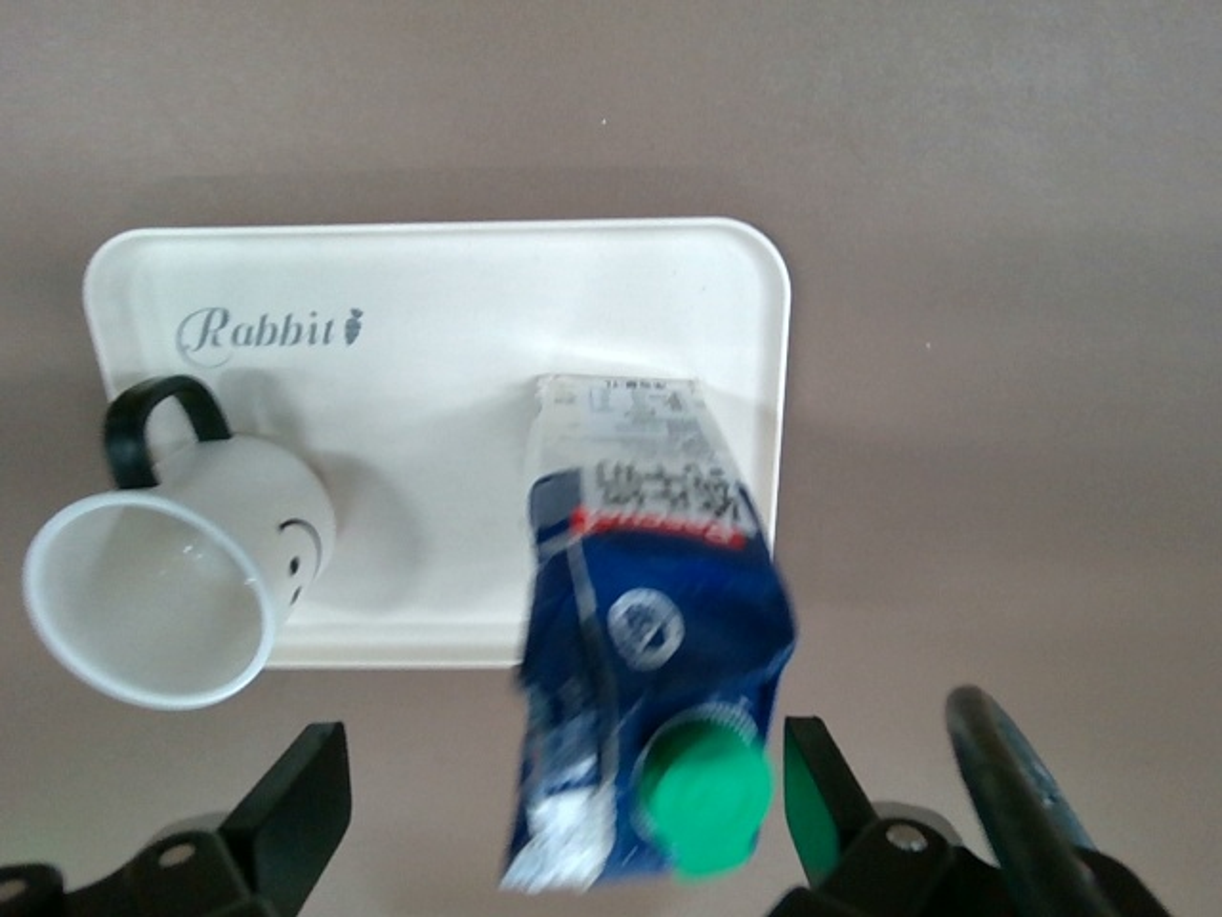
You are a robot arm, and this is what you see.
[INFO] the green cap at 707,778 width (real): 3 cm
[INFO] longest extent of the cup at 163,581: 12 cm
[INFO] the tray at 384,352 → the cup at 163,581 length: 14 cm
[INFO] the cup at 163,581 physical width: 8 cm
